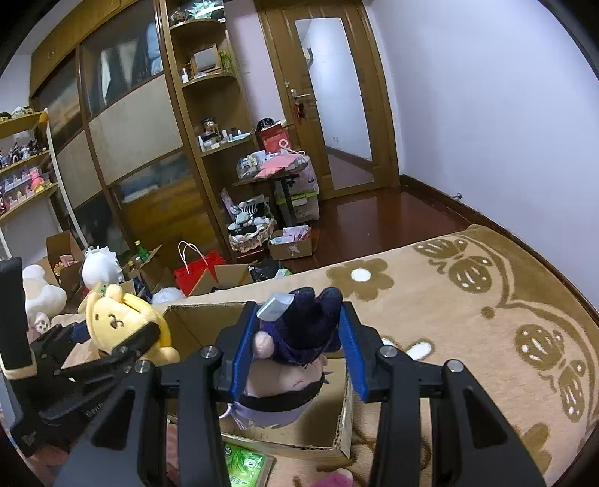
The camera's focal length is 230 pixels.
- more remote of the dark purple plush seen at column 306, row 329 and the brown flowered blanket seen at column 430, row 300: brown flowered blanket
- the open cardboard box seen at column 186, row 329 z distance from camera (cm): 29.9
- pixel column 259, row 100 depth (cm): 147.5
- camera range to pixel column 380, row 216 (cm): 156.9
